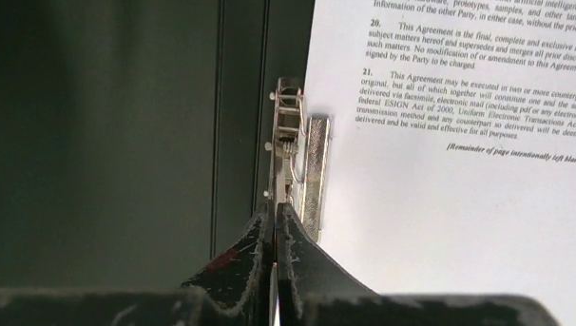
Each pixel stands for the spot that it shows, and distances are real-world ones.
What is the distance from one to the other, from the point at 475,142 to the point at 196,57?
5.42 inches

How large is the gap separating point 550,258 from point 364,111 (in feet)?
0.423

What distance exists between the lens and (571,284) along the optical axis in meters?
0.221

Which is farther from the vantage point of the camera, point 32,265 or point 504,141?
point 32,265

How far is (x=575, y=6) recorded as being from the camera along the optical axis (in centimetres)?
17.8

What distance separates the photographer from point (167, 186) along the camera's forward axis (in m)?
0.206

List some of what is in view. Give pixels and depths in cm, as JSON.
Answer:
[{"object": "folder", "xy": [74, 113], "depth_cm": 19.6}, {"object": "files", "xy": [501, 208], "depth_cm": 20.7}, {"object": "metal clip", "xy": [296, 138], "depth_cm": 19.6}]

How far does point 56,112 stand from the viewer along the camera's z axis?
0.195m

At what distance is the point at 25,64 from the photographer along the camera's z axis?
0.619ft

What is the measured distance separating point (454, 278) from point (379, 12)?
0.143m

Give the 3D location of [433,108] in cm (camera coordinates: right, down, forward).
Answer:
(6.8, -2.5, 19.1)

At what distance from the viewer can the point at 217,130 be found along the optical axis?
0.645 feet

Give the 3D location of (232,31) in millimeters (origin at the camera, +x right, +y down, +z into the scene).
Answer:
(-25, -59, 182)

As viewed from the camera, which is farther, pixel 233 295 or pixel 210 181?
pixel 210 181

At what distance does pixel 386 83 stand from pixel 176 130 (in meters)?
0.102

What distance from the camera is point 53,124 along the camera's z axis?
0.647 ft

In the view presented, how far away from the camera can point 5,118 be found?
0.646 feet

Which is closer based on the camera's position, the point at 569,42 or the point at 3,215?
the point at 569,42
